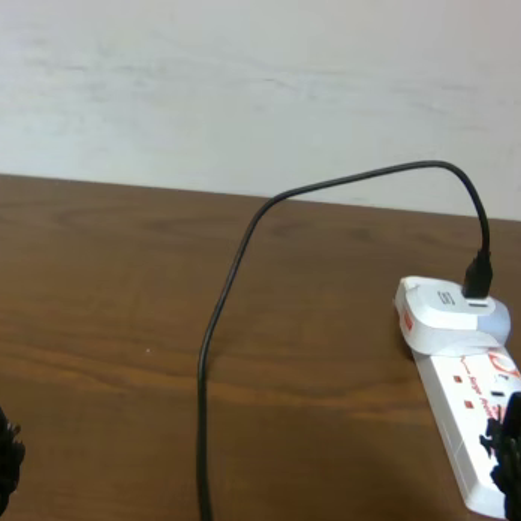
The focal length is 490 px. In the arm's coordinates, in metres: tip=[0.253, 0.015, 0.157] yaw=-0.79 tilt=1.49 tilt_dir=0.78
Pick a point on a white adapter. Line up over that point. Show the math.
White adapter: pixel (454, 328)
Going straight down, the gripper lands: below the picture
Error right in the picture ≈ 0.145 m
Error up in the picture ≈ 0.204 m
Picture right, in the arm's axes = (cos(yaw), sin(yaw)) = (cos(-0.79), sin(-0.79)) = (0.704, -0.710)
Picture up, in the arm's axes = (-sin(yaw), cos(yaw)) = (0.710, 0.704)
Move = error right · picture right + error up · picture up = 0.145 · (0.704, -0.710) + 0.204 · (0.710, 0.704) = (0.247, 0.041) m
Target = tip + move = (0.253, 0.015) + (0.247, 0.041) = (0.500, 0.056) m
Length of the move = √(0.247² + 0.041²) = 0.250 m
Lined up to begin with (within 0.02 m)? 0.250 ≥ 0.02, so no
